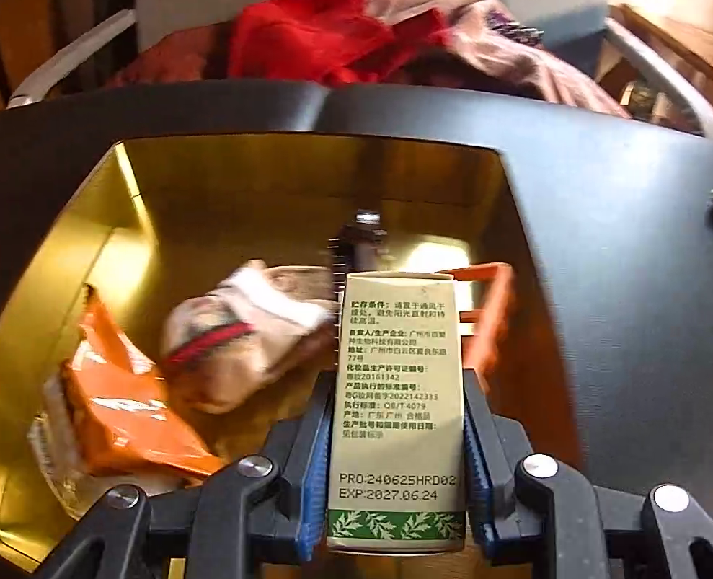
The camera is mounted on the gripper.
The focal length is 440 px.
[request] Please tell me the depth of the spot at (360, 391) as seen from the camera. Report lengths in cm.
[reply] 10.2 cm.
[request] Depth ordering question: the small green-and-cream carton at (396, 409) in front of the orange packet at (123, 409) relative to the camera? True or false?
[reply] True.
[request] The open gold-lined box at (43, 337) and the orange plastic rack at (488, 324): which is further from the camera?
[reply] The open gold-lined box.
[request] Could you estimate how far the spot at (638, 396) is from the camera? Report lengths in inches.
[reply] 8.5 in.
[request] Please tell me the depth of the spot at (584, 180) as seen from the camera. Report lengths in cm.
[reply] 35.0 cm.
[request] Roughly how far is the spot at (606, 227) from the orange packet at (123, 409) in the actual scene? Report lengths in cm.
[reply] 34.1 cm.
